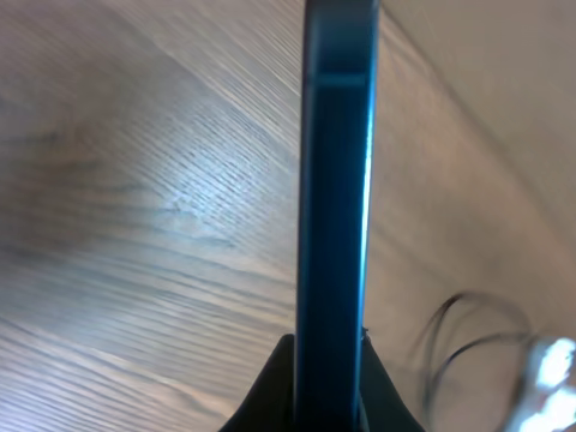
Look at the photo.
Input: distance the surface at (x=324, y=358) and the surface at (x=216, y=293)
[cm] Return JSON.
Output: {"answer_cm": 28.0}
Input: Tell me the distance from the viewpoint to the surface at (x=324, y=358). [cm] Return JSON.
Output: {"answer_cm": 5.7}
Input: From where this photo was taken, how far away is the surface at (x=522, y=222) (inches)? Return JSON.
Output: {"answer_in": 19.1}
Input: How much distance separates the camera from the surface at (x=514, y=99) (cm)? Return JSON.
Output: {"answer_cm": 41.3}
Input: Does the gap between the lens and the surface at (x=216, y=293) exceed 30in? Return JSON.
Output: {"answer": false}
